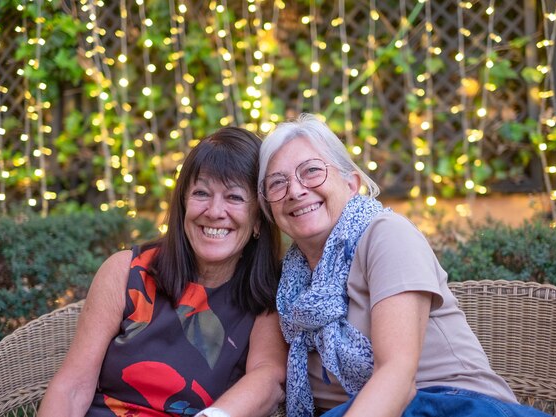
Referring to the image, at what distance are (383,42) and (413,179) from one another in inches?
32.3

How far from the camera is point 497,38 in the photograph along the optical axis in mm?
4601

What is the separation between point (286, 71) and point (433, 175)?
1.05m

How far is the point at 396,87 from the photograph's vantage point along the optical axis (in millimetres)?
4876

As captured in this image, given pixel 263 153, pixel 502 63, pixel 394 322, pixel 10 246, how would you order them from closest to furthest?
1. pixel 394 322
2. pixel 263 153
3. pixel 10 246
4. pixel 502 63

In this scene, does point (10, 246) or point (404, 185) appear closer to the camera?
point (10, 246)

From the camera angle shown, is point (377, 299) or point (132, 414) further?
point (132, 414)

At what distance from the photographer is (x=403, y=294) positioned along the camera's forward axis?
2.03 metres

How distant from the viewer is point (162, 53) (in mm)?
5070

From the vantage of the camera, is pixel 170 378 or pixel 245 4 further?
pixel 245 4

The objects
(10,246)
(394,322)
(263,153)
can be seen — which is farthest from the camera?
(10,246)

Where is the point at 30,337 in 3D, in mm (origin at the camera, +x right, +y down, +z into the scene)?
(-807, 421, 2741)

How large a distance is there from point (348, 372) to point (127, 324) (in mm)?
706

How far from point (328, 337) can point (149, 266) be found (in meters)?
0.65

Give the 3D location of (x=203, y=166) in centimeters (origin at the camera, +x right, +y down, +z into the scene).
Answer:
(-22, -12, 246)

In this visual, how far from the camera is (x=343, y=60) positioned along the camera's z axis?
4840 mm

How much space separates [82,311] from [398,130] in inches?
111

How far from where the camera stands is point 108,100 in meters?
5.08

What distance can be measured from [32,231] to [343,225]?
217cm

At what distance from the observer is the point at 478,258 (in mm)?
3485

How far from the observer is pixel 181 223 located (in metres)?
2.57

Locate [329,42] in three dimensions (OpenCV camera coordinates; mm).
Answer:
(304, -981, 4950)

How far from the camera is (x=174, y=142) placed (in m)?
5.05
